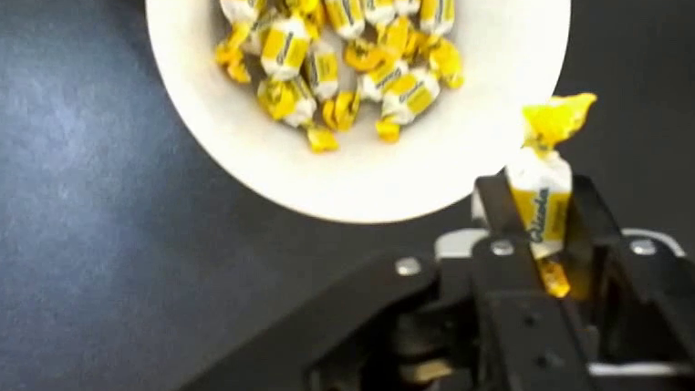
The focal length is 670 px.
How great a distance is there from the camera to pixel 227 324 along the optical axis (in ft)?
1.151

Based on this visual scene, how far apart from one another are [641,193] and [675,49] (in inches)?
3.48

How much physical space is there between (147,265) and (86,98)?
83mm

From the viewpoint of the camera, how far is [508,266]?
0.120 m

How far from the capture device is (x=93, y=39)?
0.301m

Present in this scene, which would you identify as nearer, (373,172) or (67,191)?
(373,172)

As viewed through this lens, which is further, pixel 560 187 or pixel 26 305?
pixel 26 305

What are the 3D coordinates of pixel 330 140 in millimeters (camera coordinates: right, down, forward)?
(-7, -25, 307)

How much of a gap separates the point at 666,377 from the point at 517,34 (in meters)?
0.216

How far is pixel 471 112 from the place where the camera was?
30.0cm

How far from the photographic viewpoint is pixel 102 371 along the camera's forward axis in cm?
34.1

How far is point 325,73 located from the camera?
306 mm

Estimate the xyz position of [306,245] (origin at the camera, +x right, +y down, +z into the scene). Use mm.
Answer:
(-21, 26, 350)

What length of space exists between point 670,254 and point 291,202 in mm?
160

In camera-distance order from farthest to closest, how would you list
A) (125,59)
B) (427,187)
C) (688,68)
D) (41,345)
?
(688,68) > (41,345) > (125,59) > (427,187)

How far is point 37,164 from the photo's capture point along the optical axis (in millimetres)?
309

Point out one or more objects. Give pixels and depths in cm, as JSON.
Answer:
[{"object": "wrapped candy", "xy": [544, 198], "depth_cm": 15.5}]

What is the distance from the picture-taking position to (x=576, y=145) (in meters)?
0.374
